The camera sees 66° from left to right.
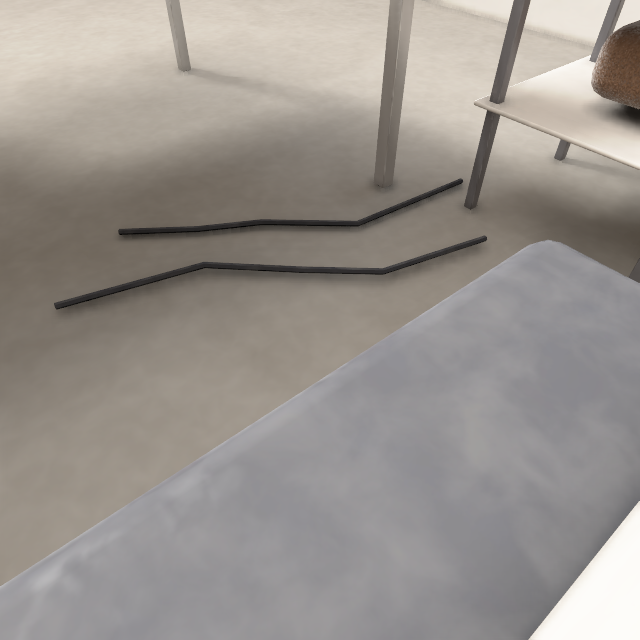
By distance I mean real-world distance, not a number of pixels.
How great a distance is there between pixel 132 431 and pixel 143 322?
0.28 m

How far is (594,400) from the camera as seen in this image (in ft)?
1.01

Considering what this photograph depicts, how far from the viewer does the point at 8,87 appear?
6.718 feet

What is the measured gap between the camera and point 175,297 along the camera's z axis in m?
1.15

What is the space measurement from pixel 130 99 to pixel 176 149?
19.71 inches

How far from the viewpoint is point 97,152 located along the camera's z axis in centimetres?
165.1

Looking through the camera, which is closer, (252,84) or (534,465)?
(534,465)

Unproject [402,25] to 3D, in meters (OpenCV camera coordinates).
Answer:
(0.198, -0.707, 1.185)

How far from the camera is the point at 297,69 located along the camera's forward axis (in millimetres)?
2205

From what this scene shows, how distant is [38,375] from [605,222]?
1.46 metres

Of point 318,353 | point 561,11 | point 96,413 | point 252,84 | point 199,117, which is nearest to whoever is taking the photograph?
point 96,413

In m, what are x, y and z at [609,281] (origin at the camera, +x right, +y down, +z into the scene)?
(0.227, -0.030, 0.388)

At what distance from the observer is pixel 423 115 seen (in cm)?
186.6

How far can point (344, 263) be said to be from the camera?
1.24 meters

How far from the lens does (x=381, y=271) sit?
1176 mm

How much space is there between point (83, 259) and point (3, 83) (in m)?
1.39

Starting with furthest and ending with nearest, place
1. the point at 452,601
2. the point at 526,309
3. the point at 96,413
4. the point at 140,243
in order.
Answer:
the point at 140,243 > the point at 96,413 > the point at 526,309 > the point at 452,601

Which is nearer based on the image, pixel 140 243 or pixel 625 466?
pixel 625 466

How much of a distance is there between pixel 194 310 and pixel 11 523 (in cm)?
52.4

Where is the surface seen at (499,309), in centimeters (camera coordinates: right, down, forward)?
(13.3, -0.8, 36.5)

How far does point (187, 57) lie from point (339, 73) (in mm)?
667

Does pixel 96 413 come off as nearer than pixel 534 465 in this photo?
No

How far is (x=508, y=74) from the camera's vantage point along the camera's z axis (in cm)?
115.6
